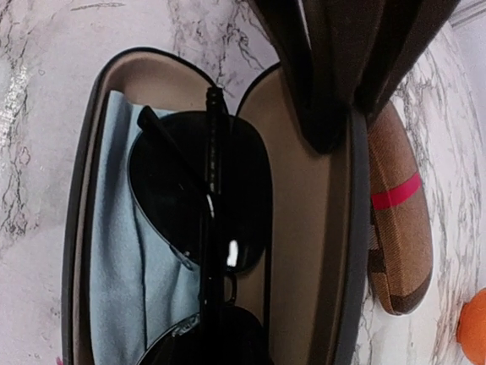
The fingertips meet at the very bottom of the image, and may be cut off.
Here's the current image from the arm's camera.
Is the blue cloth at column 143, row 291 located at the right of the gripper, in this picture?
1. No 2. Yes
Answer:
1
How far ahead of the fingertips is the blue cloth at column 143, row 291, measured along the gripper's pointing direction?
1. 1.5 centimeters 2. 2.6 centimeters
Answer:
1
